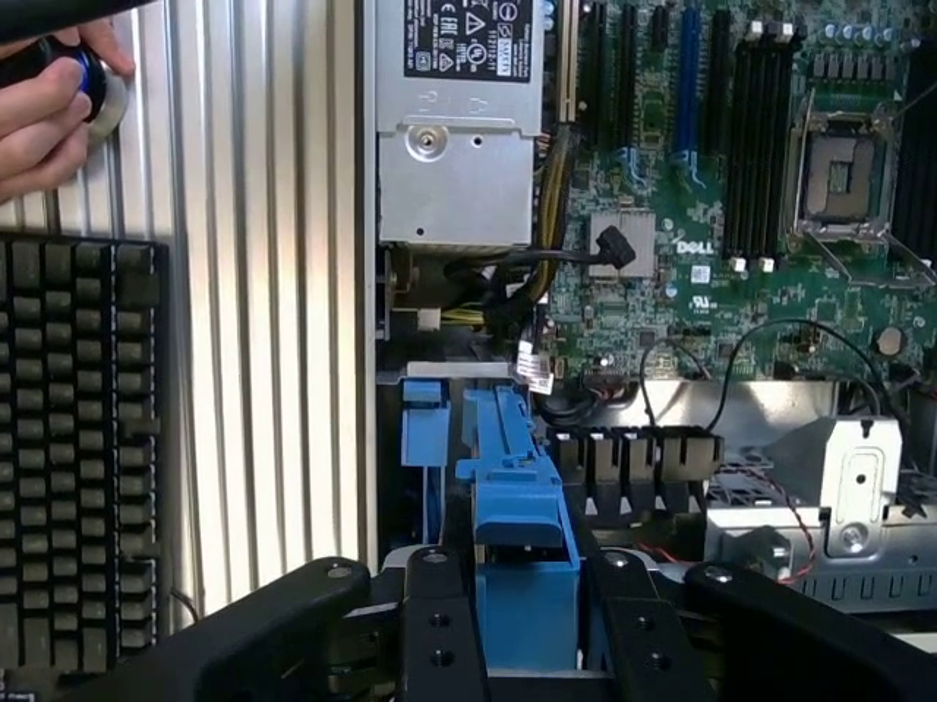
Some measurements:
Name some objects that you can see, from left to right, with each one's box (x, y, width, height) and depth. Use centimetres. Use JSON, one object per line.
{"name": "black keyboard", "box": [0, 235, 165, 439], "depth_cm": 35.7}
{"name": "silver power supply", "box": [376, 0, 167, 249], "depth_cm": 22.8}
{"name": "blue plastic drive bracket", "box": [401, 380, 50, 163], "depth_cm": 25.7}
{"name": "green motherboard", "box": [545, 0, 392, 379], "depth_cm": 39.1}
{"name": "black cable connector", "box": [596, 227, 41, 44], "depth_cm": 32.9}

